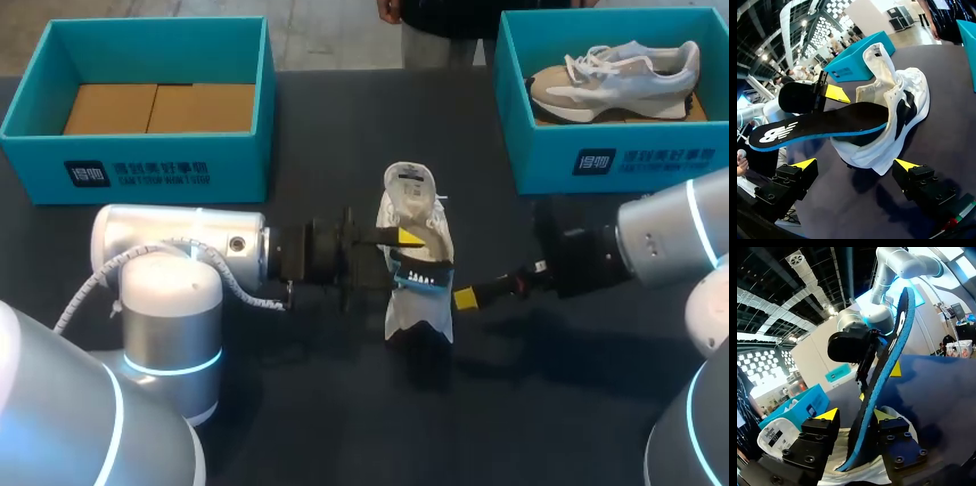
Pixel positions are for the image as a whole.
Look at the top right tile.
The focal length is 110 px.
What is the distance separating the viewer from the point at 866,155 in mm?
150

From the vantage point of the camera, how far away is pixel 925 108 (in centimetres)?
19.2

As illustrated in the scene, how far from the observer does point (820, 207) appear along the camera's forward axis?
8.29 inches

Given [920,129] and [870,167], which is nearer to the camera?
[870,167]

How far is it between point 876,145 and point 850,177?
138 mm

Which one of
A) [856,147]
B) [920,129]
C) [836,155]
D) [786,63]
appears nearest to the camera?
[856,147]

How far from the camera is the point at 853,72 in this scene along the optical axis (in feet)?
1.52

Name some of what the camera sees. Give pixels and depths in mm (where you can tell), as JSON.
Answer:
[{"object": "insole", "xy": [829, 125]}, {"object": "shoe", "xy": [911, 97], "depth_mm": 183}]

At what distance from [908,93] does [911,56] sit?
0.33 m

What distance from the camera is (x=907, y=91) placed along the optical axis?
18.6cm

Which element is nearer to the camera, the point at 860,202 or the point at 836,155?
the point at 860,202

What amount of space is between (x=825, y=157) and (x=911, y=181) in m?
0.31

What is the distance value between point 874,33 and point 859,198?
21.289 feet

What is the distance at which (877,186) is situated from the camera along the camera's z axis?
179 mm

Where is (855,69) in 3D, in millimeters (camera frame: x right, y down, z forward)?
(-3, -223, 436)

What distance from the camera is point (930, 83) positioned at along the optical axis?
232mm

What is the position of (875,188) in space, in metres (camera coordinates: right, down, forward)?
(0.039, 0.142, 0.178)

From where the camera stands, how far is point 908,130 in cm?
19.8
